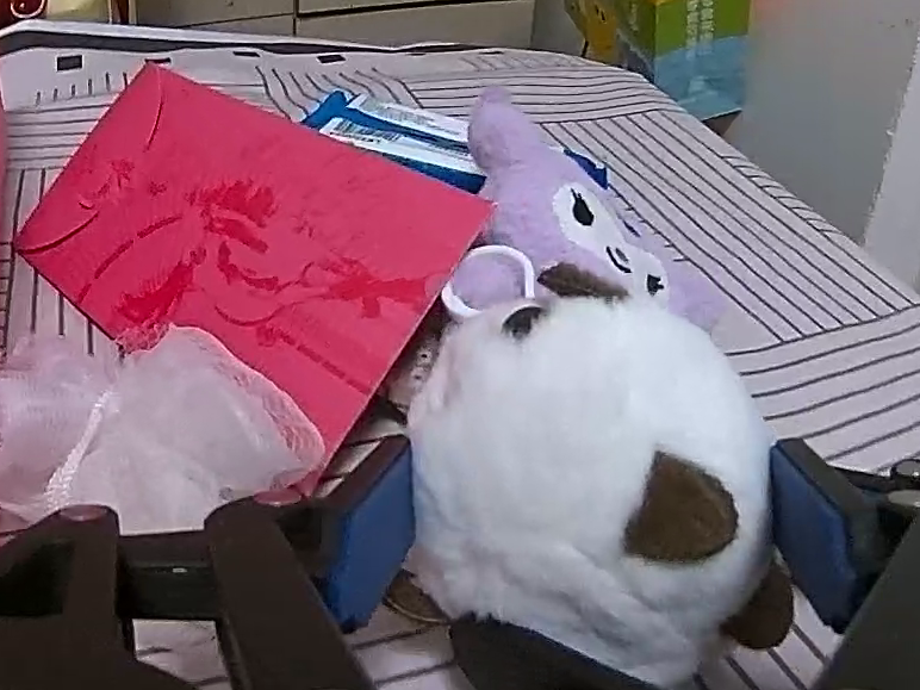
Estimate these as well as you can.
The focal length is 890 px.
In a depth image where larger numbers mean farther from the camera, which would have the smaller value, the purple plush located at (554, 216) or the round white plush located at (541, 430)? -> the round white plush
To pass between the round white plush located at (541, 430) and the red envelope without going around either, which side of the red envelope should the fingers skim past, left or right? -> right
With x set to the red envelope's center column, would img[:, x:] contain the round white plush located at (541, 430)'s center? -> yes
